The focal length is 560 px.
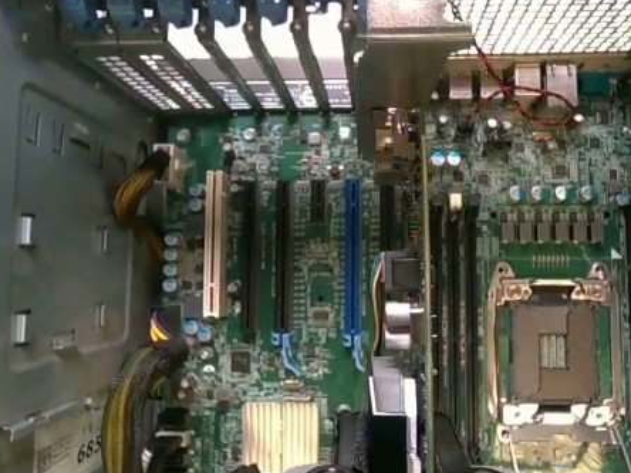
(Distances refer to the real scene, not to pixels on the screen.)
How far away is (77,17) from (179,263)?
155 millimetres

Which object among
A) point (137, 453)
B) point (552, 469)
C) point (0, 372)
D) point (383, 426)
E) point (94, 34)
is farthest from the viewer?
point (552, 469)

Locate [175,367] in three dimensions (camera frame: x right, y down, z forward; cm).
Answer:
(-6.9, 6.5, 28.4)

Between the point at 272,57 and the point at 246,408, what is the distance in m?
0.198

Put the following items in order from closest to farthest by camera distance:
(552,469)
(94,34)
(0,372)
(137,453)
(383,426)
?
(383,426)
(0,372)
(94,34)
(137,453)
(552,469)

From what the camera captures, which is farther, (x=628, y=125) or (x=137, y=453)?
(x=628, y=125)

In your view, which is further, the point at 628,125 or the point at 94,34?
the point at 628,125

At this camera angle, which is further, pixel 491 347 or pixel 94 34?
pixel 491 347

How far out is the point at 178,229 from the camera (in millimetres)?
348

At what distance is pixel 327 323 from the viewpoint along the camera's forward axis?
1.097ft

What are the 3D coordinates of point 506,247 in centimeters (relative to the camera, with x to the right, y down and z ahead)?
(11.3, 0.7, 32.5)

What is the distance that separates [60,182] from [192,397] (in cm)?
15.3

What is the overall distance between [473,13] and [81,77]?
186 millimetres

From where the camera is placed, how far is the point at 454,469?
0.336 feet

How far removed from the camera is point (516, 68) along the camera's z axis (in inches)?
11.94

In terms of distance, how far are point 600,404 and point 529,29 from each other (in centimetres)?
21.1

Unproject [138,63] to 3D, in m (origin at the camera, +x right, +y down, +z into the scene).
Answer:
(-0.083, -0.082, 0.266)

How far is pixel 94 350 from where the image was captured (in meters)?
0.284

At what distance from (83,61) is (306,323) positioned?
18.3 cm

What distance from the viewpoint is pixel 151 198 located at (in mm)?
342

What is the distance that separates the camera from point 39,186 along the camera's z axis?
238 mm

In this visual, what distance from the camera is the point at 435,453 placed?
0.110m

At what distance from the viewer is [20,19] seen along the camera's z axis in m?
0.223
